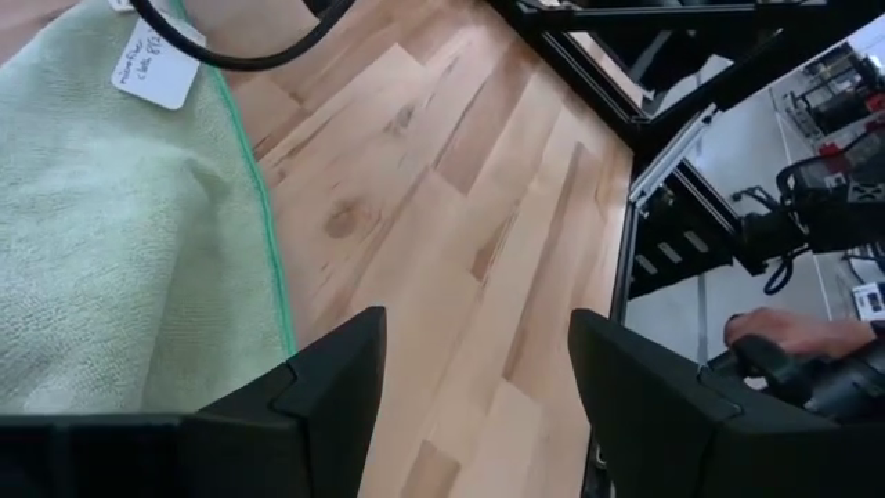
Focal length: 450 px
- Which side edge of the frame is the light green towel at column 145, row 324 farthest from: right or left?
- Right.
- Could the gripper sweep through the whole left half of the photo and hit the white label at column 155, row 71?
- Yes.
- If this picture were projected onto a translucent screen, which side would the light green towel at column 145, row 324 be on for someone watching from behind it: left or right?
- Right.
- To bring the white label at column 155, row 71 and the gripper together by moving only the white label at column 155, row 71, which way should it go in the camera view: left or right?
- Right.
